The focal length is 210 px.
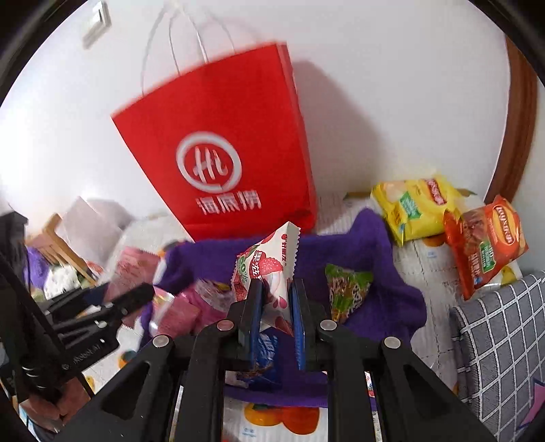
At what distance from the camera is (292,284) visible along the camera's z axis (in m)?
0.109

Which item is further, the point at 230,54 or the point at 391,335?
the point at 391,335

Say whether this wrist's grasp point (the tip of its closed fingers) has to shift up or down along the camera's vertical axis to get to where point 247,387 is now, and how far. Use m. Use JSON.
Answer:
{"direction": "down", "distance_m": 0.131}

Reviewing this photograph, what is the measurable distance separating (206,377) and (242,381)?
179 millimetres

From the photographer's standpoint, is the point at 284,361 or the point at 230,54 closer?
the point at 230,54

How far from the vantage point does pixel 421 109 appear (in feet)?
0.798

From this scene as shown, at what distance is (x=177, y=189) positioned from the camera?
272 millimetres

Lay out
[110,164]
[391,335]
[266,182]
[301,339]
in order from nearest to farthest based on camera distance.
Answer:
1. [301,339]
2. [391,335]
3. [266,182]
4. [110,164]

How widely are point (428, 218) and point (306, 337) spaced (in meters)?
0.282

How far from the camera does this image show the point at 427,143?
28.6cm

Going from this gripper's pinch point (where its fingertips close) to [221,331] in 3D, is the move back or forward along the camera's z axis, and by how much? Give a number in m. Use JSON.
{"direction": "back", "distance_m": 0.058}

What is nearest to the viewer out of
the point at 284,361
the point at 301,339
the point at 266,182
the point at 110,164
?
the point at 301,339

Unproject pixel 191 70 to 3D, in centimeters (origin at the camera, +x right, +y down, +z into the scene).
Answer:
(-8.4, -15.8, 14.8)

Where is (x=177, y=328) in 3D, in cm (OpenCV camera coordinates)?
(-11.4, 11.2, 20.4)

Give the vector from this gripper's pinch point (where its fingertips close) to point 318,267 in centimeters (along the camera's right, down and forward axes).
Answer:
(5.6, 1.2, 15.1)

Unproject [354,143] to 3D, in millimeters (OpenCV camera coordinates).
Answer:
(133, -151, 317)

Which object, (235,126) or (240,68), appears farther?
(235,126)

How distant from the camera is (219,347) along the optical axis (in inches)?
2.52

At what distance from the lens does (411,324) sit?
0.169 meters

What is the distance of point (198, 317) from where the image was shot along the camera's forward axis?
0.696 ft

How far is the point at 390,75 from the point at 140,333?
57.5cm

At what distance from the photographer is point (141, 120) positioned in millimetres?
187

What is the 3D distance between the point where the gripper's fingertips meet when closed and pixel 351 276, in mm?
111

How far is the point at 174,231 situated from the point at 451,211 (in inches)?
20.73

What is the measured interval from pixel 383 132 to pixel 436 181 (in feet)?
0.402

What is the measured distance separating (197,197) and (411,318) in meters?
0.309

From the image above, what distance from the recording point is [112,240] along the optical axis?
0.463 metres
